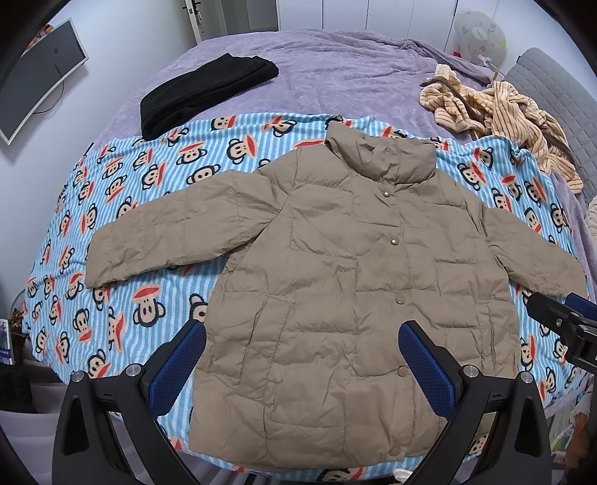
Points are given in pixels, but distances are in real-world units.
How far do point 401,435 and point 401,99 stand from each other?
856 mm

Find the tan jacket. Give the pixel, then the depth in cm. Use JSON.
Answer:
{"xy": [358, 291], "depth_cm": 32.4}

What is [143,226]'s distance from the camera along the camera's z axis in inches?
14.73

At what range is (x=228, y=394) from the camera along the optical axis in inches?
10.34

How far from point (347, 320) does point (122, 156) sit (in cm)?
71.6

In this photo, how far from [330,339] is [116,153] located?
0.73 meters

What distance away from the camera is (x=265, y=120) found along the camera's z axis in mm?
485

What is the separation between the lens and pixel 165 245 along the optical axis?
348mm

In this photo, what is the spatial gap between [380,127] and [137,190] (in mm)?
614

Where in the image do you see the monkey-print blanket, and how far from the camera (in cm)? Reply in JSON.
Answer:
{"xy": [107, 208], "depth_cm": 41.3}

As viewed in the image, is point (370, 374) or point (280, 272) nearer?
point (370, 374)

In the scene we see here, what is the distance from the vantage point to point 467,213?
1.246ft

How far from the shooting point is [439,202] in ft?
1.30

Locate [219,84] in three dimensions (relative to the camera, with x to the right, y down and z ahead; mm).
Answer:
(-243, -511, 520)

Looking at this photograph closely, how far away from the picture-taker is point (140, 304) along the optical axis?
33.3 centimetres

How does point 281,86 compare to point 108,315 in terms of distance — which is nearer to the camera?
point 108,315

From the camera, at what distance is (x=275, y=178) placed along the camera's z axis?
15.67 inches

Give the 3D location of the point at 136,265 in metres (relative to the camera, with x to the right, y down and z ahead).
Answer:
(-0.304, 0.019, 0.349)
